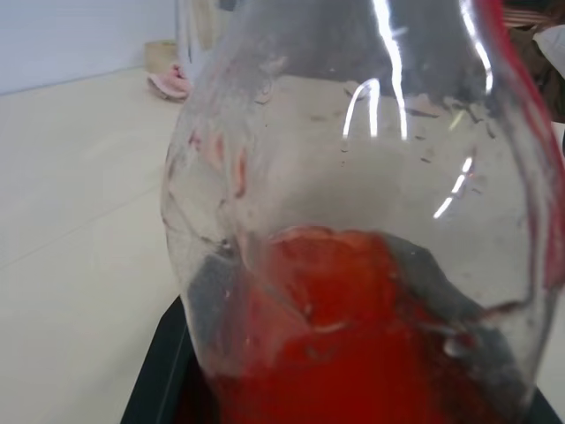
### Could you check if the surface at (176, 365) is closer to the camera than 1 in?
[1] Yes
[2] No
[2]

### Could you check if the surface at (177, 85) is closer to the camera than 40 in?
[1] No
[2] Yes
[2]

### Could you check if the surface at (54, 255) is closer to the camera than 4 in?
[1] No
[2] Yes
[1]

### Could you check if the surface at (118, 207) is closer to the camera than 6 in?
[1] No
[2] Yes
[1]

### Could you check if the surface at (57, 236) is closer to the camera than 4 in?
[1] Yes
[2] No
[2]

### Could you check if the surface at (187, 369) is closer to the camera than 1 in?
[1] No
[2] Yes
[1]

